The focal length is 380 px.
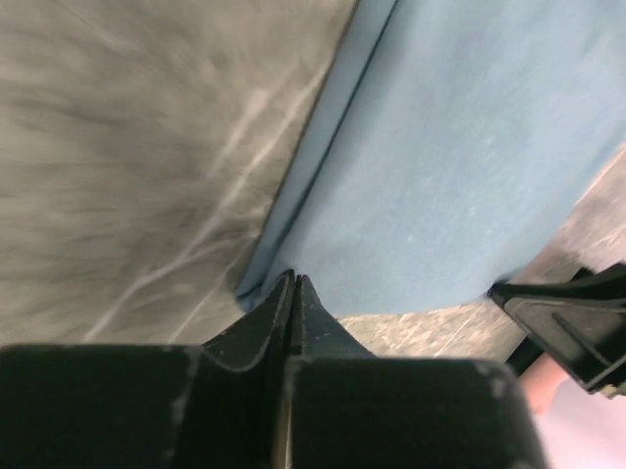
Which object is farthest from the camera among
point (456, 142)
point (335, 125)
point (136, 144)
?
point (456, 142)

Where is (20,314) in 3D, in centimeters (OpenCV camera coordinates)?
(-8.8, 2.3, 11.4)

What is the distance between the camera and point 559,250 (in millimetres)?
393

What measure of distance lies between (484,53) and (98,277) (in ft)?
0.534

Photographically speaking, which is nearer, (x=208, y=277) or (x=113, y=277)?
(x=113, y=277)

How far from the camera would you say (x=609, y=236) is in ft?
1.577

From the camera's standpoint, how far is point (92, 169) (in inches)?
4.09

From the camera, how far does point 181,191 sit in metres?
0.122

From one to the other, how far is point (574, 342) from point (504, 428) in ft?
1.031

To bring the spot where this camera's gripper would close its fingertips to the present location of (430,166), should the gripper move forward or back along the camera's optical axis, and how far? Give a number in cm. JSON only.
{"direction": "forward", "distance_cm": 2.1}

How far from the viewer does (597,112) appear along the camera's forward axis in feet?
0.743

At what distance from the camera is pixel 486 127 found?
0.176m

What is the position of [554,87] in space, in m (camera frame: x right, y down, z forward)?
(0.120, -0.074, 0.187)

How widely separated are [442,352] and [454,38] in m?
0.287

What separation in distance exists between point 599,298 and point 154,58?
0.361 m

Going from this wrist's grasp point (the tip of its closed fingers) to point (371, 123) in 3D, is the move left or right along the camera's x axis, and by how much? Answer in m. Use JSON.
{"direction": "right", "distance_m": 0.027}

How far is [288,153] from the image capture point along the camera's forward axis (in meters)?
0.138

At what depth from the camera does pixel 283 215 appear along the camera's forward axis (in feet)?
0.486

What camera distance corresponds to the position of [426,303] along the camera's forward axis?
0.818 feet

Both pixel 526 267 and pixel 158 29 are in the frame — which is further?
pixel 526 267

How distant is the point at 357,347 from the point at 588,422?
0.778 m

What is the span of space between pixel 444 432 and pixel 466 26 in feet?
0.481

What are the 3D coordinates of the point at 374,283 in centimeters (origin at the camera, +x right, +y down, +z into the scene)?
(3.3, 2.5, 20.1)

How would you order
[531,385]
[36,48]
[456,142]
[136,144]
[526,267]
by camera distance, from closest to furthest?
[36,48]
[136,144]
[456,142]
[526,267]
[531,385]

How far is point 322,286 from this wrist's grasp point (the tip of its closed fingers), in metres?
0.031

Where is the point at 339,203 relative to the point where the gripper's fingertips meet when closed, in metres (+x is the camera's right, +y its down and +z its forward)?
(0.017, -0.031, 0.004)

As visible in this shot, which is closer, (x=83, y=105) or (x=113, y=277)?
(x=83, y=105)
